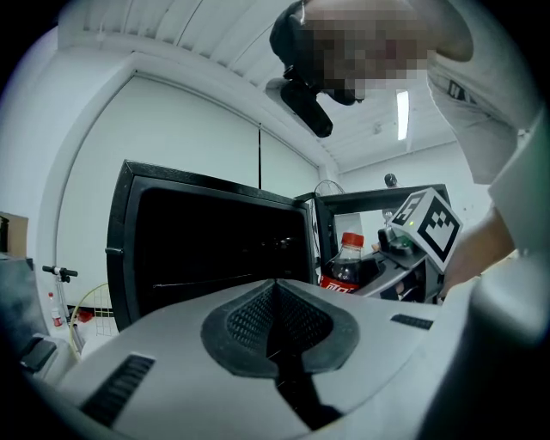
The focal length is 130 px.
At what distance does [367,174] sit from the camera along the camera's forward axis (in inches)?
109.63

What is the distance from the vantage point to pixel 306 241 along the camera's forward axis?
31.5cm

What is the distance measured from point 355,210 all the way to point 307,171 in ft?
7.64

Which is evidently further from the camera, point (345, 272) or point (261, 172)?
point (261, 172)

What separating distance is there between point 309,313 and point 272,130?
218.0cm

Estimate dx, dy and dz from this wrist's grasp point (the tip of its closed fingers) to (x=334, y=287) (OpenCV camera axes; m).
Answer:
(0.062, 0.028, 0.027)

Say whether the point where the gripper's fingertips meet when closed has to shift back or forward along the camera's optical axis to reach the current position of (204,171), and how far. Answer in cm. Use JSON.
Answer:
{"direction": "forward", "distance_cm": 93.9}

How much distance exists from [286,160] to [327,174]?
1241 mm

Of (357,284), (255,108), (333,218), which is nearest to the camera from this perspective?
(357,284)

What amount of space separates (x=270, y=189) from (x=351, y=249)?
1.51 meters

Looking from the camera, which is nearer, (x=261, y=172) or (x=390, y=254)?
(x=390, y=254)

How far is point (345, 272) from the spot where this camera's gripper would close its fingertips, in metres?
0.08

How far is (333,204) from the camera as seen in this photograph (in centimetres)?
28.1

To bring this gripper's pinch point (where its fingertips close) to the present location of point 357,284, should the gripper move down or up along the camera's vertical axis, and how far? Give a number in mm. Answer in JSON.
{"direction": "down", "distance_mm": 23}

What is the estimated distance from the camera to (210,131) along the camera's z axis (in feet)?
3.67

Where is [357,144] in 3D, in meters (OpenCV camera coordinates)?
(1.839, -1.678, 2.390)

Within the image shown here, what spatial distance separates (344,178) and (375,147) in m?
1.10

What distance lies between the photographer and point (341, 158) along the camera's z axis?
2917 mm

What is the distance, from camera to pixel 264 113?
143.1cm

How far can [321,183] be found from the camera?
2.64 m

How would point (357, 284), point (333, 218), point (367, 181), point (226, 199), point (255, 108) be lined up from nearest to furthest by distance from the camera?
point (357, 284)
point (226, 199)
point (333, 218)
point (255, 108)
point (367, 181)

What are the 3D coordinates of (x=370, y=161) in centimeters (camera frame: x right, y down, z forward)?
(235.8, -145.4, 264.5)

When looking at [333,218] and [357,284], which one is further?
[333,218]

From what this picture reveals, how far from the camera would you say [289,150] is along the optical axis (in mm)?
2070

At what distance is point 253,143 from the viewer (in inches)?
60.02

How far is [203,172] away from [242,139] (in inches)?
27.58

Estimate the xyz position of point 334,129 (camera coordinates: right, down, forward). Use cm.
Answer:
(110.8, -170.0, 203.1)
